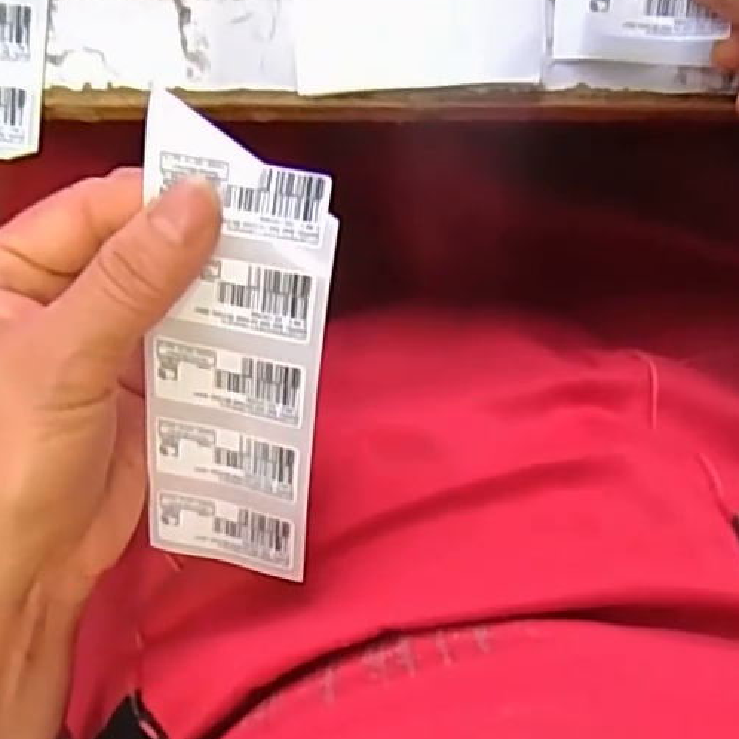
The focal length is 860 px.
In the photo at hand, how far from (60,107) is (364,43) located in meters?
0.102

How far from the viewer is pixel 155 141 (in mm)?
226

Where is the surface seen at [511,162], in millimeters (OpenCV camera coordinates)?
(69, -101, 421)

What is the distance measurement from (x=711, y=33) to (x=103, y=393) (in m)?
0.210

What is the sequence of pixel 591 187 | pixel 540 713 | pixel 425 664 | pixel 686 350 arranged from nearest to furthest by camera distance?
1. pixel 540 713
2. pixel 425 664
3. pixel 686 350
4. pixel 591 187

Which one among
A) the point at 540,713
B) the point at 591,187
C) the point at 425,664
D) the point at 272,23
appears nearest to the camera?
the point at 540,713

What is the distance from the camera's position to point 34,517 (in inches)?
8.62

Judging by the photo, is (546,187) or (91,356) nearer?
(91,356)

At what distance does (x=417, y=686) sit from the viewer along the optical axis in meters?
0.234

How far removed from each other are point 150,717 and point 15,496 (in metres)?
0.101

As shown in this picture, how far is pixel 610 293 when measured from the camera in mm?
379

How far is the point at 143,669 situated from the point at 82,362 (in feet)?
0.415

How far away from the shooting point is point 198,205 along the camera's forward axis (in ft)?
0.726

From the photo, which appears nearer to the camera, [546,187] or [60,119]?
[60,119]

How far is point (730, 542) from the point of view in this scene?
0.798ft

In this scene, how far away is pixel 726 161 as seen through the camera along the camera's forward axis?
15.20 inches

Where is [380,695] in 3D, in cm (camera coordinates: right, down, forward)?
(0.3, 9.0, 23.6)

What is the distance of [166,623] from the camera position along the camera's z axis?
305mm

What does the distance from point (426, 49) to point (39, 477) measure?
17.7cm

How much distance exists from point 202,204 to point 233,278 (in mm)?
21

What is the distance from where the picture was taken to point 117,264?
21.8 centimetres

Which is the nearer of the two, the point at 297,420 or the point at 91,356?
the point at 91,356

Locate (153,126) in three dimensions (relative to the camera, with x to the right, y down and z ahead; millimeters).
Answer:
(-55, -62, 226)
